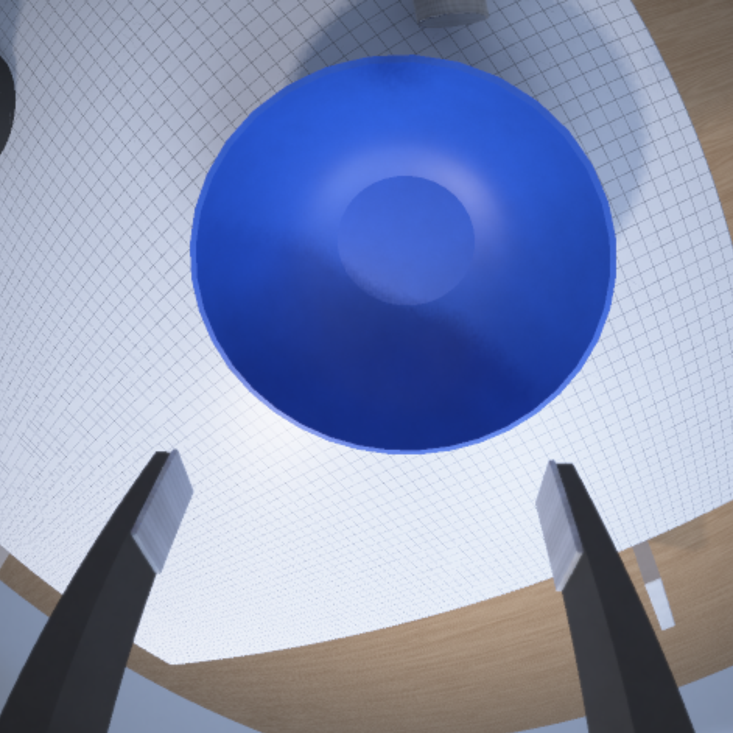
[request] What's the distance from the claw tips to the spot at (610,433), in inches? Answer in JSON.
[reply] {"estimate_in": 9.8}
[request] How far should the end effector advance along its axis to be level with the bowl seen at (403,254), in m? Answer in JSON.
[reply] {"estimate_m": 0.159}
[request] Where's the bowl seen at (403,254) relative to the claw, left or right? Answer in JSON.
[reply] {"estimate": "right"}
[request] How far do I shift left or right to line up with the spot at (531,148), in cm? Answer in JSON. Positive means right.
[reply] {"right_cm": 6.6}
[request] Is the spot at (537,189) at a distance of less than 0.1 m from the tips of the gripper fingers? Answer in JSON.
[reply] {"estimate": false}
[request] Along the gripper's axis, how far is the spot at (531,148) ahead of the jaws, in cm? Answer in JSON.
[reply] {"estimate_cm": 12.2}
